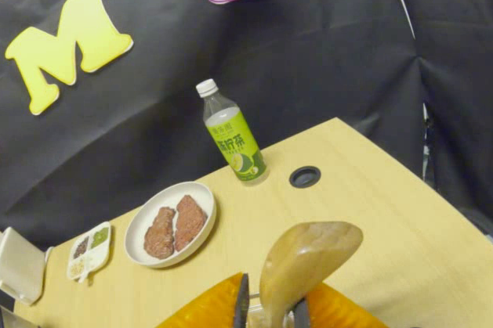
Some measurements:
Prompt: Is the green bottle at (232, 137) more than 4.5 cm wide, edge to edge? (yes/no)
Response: Yes.

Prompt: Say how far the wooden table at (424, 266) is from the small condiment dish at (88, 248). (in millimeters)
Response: 636 mm.

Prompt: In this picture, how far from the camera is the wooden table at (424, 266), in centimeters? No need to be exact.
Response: 21 cm.

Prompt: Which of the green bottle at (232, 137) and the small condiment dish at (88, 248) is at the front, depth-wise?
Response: The green bottle.

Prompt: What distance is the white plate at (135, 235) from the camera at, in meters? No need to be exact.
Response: 0.43 m.

